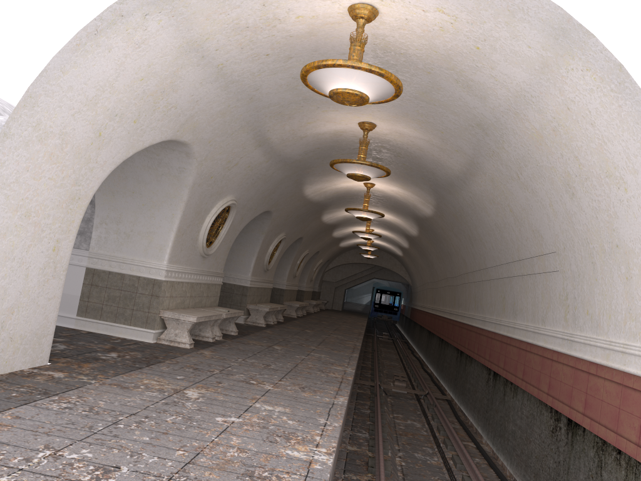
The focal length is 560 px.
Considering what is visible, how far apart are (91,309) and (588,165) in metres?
7.26

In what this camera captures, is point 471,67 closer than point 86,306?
Yes

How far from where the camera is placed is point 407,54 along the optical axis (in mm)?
6200

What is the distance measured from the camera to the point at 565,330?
6.67 m

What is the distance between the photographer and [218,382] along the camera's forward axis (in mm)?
6395

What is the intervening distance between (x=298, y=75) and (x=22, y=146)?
11.4 ft

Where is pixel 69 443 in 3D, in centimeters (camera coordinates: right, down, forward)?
(-164, 132, 363)

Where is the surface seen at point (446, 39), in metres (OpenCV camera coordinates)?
(1.25, -2.00, 5.52)

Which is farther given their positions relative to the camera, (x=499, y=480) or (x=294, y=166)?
(x=294, y=166)

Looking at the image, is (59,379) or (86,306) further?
(86,306)

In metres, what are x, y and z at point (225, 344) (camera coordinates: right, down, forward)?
(-1.67, 1.83, 9.75)

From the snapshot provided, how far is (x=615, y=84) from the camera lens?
421cm

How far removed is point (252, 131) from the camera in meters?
8.42

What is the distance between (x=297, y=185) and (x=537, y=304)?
21.0 feet

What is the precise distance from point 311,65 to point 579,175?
2.88 meters

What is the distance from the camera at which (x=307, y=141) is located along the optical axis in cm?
986

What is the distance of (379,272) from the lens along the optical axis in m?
35.2

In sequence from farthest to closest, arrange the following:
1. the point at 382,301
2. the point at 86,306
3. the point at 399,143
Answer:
the point at 382,301 → the point at 399,143 → the point at 86,306

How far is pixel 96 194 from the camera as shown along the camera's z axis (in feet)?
28.6

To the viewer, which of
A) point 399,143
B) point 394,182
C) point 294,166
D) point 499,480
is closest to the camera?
point 499,480

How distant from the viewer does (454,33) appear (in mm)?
5349

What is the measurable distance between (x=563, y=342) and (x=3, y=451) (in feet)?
19.3

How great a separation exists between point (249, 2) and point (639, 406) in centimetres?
496
